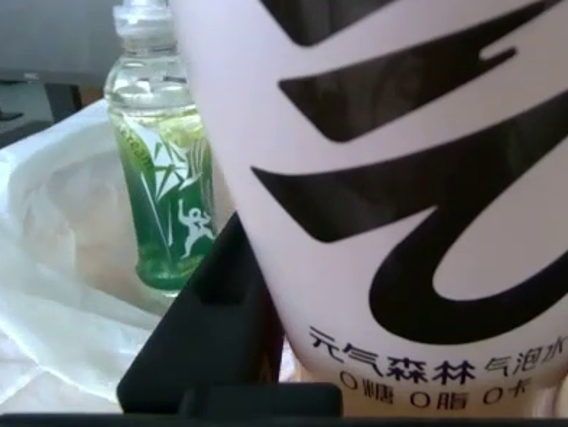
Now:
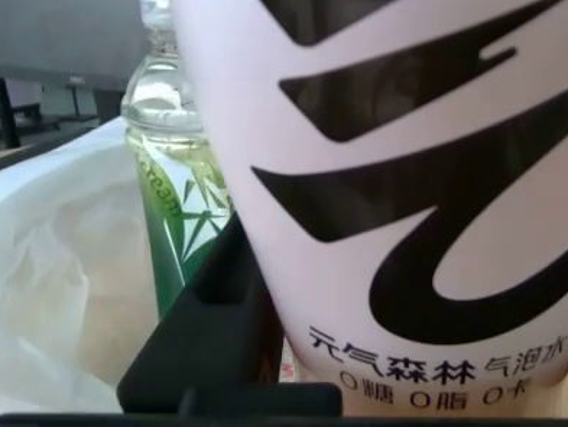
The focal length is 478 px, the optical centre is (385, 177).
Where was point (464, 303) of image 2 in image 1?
on the gripper
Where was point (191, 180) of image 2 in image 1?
[159, 142]
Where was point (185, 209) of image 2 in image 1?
[156, 163]
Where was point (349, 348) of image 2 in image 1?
on the gripper
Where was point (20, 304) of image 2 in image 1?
[31, 243]
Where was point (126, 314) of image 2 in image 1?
[108, 256]
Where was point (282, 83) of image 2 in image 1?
on the gripper
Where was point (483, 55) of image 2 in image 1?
on the gripper
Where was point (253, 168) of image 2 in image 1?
on the gripper
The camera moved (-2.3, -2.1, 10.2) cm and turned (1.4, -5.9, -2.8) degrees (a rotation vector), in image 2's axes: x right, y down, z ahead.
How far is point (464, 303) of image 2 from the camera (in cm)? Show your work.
In image 1: it moves with the camera, so can't triangulate
Depth ≈ 6.5 cm
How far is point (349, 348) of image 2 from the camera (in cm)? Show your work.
In image 1: it moves with the camera, so can't triangulate
Depth ≈ 7.4 cm
